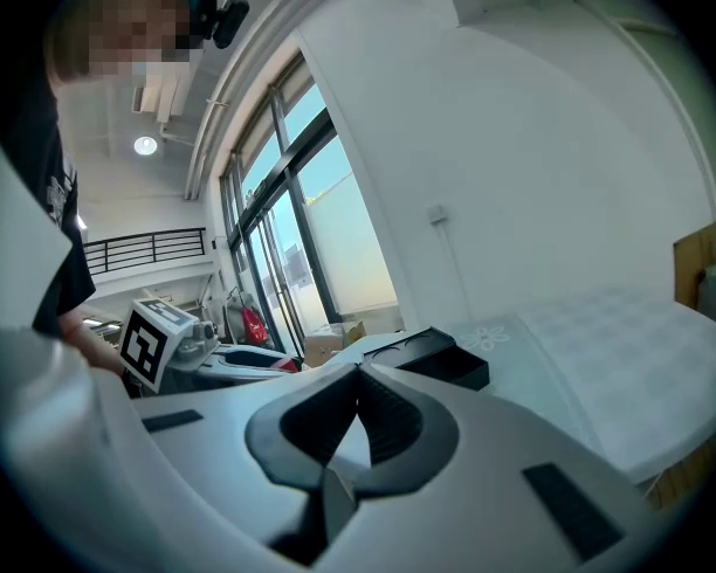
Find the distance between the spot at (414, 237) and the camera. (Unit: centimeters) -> 91.0
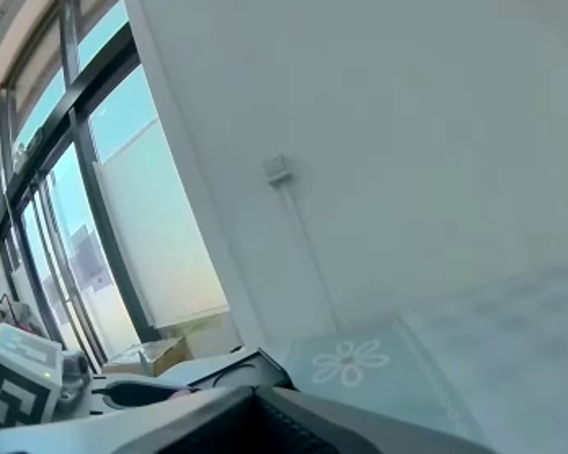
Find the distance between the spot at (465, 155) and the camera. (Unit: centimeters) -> 68.2
